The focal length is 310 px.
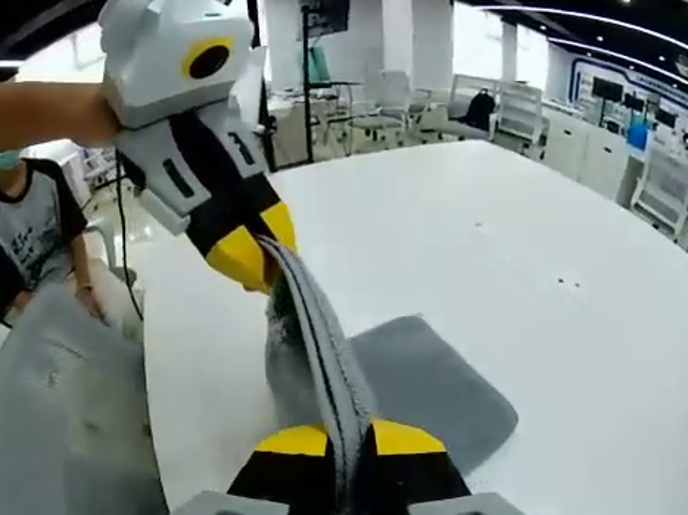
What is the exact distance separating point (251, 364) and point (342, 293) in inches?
6.14

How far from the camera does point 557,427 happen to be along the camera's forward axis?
23.1 cm

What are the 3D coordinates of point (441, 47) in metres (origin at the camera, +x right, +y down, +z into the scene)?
(1.523, -3.368, 3.952)

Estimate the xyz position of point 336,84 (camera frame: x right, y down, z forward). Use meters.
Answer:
(-0.045, -1.121, 1.790)

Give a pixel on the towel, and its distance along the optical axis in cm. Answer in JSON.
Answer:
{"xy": [422, 381], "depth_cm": 30.0}

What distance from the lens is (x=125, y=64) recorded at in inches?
3.77

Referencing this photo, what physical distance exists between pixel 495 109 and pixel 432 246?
2682mm

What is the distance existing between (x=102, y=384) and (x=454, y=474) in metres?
0.353

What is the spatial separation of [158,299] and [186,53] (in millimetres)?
411

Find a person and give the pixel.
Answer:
(25, 242)

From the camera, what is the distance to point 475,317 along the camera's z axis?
0.370 meters

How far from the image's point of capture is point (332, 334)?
129mm

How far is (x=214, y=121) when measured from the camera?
0.175m

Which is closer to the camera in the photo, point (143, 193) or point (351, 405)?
point (351, 405)

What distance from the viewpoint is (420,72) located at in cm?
405.6

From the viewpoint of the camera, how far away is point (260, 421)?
268mm

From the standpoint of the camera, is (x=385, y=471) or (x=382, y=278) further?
(x=382, y=278)

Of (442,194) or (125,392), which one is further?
(442,194)

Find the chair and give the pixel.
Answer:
[53,425]

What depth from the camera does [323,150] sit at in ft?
11.389
